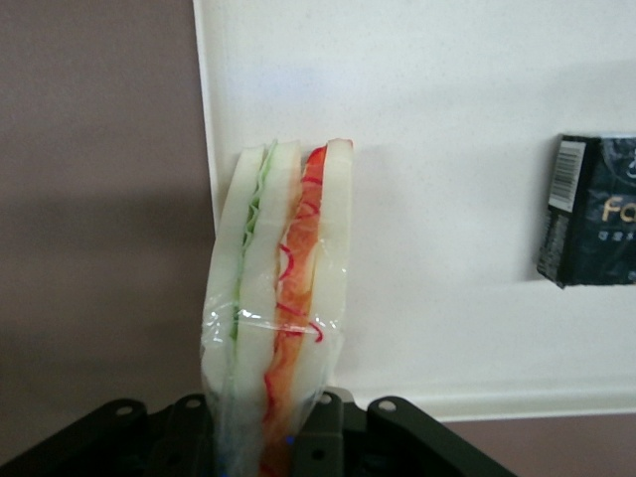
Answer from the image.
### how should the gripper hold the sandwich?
grip it gently so the soft bread doesn't get squashed and the filling stays in.

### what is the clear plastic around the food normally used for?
it's used to keep food fresh and clean.

### Are the camera and the tray at (447, 149) separated by more than 9 centimetres?
yes

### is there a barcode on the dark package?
yes, on its left side

